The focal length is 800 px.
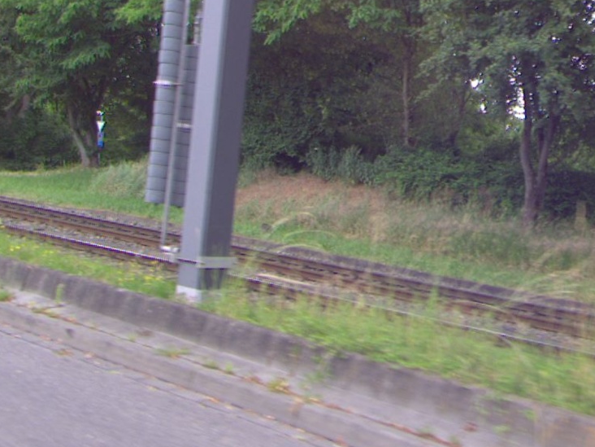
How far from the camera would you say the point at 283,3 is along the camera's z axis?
21.9 meters

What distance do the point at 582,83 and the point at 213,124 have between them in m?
10.7

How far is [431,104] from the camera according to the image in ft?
73.8

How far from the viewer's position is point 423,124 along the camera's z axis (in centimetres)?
2296

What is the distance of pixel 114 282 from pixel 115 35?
2398 centimetres

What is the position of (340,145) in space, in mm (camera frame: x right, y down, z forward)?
(1420, -2428, 26253)

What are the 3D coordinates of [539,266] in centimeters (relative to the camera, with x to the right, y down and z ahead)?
(500, 88, 1617)

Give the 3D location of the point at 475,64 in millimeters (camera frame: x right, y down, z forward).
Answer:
(3944, -3435, 17571)

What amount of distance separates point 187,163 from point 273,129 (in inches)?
719

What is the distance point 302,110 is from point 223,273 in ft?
58.2

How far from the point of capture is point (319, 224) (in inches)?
788

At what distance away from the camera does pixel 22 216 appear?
20.6m

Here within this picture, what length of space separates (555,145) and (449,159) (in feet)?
9.73

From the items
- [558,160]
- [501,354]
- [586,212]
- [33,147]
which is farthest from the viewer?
[33,147]

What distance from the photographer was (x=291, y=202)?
21.0m

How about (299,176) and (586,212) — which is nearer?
(586,212)

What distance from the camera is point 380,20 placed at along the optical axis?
72.4ft

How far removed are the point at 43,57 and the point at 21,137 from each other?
81.3ft

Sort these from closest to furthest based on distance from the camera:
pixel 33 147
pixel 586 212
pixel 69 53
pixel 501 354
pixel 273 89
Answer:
pixel 501 354 < pixel 586 212 < pixel 273 89 < pixel 69 53 < pixel 33 147

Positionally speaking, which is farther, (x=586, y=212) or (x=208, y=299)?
(x=586, y=212)

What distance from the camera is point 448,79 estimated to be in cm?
1861

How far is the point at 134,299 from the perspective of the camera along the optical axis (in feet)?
23.9

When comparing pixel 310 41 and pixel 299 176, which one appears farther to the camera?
pixel 299 176
